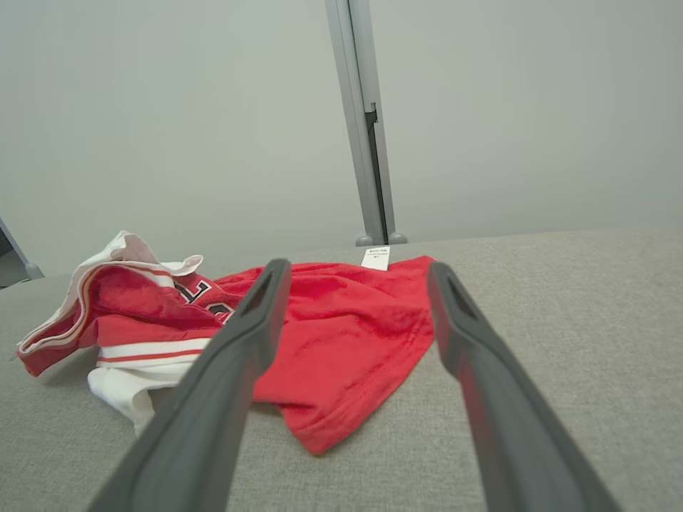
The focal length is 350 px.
point (193, 319) camera distance = 27cm
farther item, point (388, 230) vs point (339, 24) = Point (388, 230)
point (506, 483) z-depth = 6cm
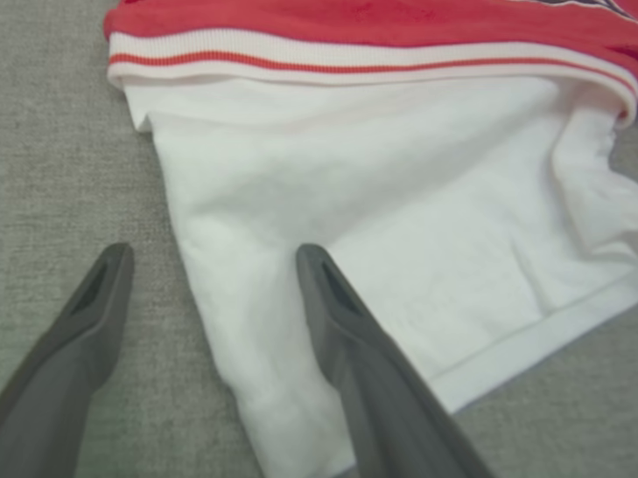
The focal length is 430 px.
point (43, 394) camera distance = 6cm
farther item, point (412, 308) vs point (401, 54) = Point (401, 54)
point (91, 239) z-depth = 10cm
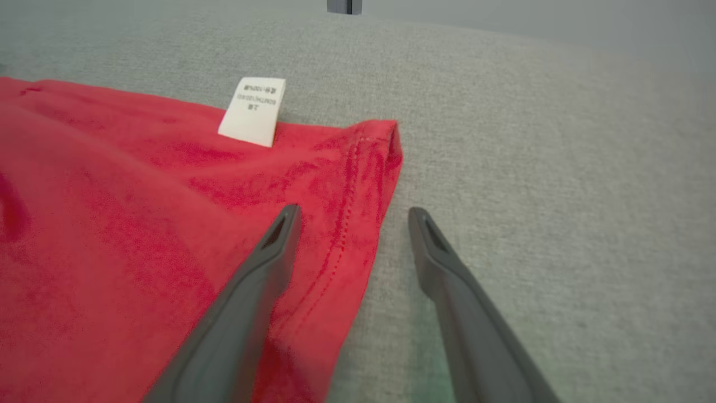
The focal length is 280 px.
point (362, 93) camera distance = 16cm
farther item, point (602, 383) vs point (610, 35) = Point (610, 35)
point (377, 300) z-depth = 10cm
